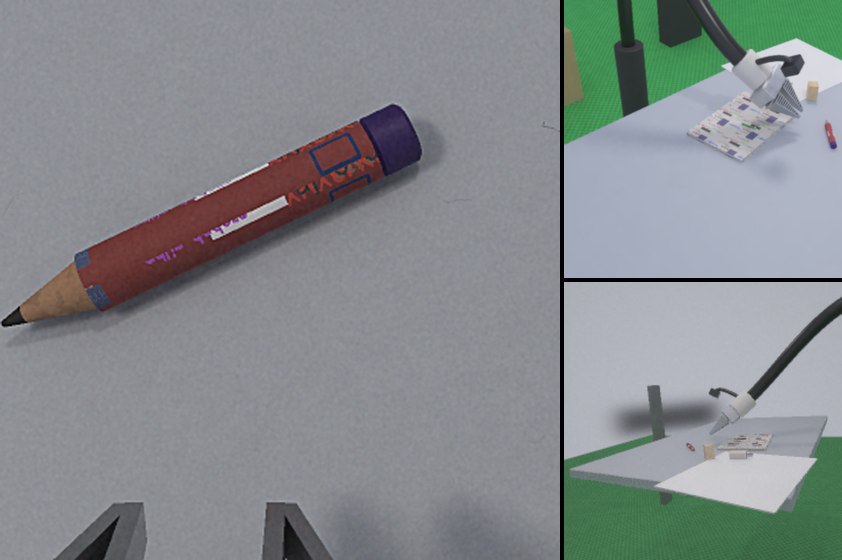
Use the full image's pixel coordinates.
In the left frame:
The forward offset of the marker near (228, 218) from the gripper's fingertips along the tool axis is 0.075 metres.
